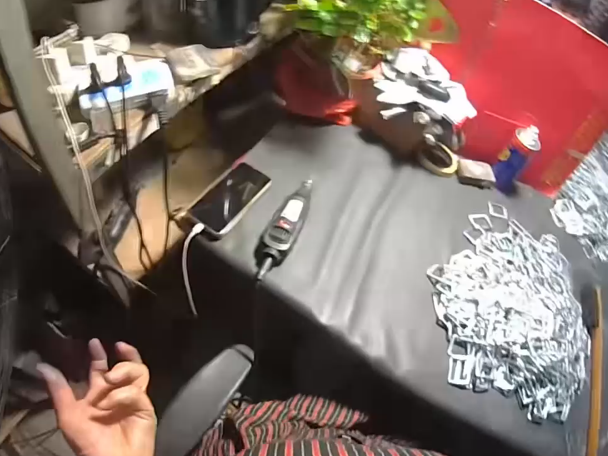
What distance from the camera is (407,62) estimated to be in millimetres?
723

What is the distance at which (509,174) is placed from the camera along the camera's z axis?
0.811 metres

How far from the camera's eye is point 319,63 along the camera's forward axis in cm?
73.5

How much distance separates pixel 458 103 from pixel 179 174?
65.5 cm

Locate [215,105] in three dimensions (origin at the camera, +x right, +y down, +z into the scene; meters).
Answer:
(-0.257, -0.354, 1.057)

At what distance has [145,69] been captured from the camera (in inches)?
20.38

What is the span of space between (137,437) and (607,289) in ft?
3.209

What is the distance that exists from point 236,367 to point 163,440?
17.1 cm

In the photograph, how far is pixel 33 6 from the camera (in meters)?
0.560

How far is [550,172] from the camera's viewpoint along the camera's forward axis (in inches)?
31.32

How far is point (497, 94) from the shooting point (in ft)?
2.247

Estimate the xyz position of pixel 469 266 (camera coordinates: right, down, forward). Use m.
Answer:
(0.306, 0.073, 0.666)

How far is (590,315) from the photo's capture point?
0.658 metres

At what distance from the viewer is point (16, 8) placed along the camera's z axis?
231 mm

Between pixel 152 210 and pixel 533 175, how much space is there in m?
0.899

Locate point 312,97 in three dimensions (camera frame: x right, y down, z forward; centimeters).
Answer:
(1.9, -28.6, 81.3)
